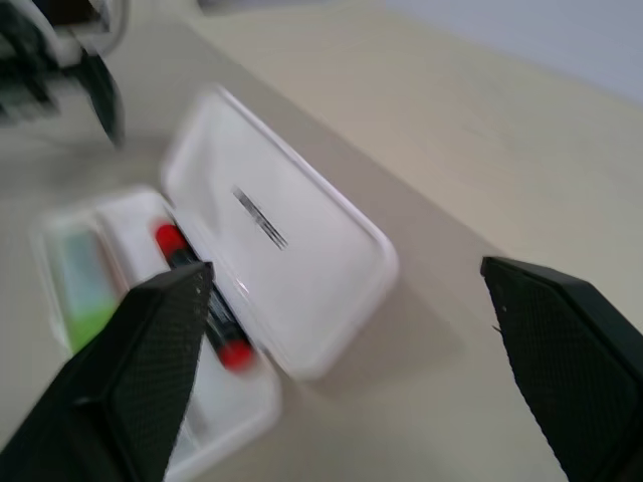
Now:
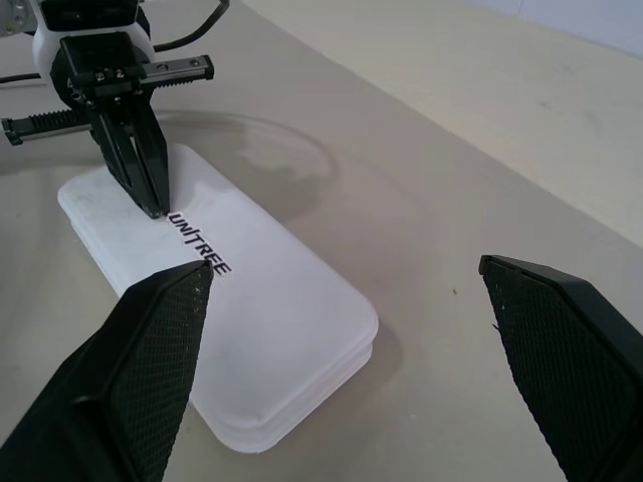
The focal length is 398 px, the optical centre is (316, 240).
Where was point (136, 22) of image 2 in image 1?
moved
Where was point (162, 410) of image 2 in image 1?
on the gripper
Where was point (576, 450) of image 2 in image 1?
on the gripper
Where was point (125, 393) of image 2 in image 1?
on the gripper
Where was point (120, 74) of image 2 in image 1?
moved
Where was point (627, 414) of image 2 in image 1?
on the gripper
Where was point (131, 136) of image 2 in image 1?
moved
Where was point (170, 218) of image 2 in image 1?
moved
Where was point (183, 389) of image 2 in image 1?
on the gripper
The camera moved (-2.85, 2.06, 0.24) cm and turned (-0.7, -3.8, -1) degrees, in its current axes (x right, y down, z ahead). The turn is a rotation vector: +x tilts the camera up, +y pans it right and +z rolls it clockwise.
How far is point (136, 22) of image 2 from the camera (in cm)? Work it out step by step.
Same point in image 1: it moved, so can't triangulate
Estimated depth ≈ 23.5 cm
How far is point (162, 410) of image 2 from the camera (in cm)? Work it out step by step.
Same point in image 1: it moves with the camera, so can't triangulate
Estimated depth ≈ 7.0 cm
